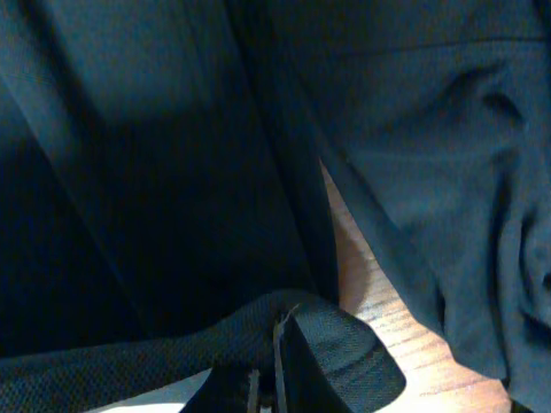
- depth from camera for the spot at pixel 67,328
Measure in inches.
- 6 inches.
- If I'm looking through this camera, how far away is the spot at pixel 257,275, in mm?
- 148 millimetres.
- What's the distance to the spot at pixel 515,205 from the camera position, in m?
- 0.13 metres.
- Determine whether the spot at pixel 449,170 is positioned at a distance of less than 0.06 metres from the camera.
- No.
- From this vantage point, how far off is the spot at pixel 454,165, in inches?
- 5 inches.
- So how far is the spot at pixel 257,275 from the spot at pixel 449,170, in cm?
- 8 centimetres.
